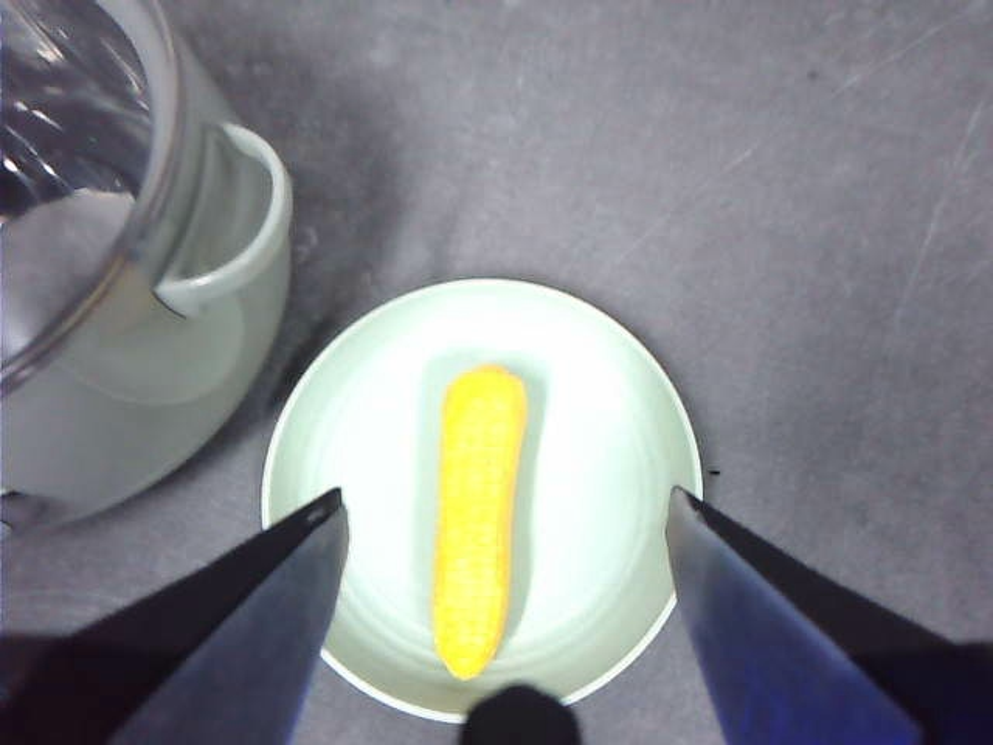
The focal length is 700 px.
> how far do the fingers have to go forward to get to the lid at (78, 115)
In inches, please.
Close to 9.9 in.
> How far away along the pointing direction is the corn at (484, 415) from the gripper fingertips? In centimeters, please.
17.1 cm forward.
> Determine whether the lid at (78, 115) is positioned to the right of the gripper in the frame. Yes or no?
no
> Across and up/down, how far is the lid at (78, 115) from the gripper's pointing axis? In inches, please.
The alignment correction needed for the lid at (78, 115) in the gripper's frame is 8.3 in to the left and 2.5 in up.
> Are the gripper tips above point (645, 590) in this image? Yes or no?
Yes.
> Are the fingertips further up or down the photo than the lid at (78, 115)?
The fingertips are further down in the photo.
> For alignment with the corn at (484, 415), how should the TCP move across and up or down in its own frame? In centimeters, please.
Move the gripper 1.0 cm to the left and 6.0 cm down.
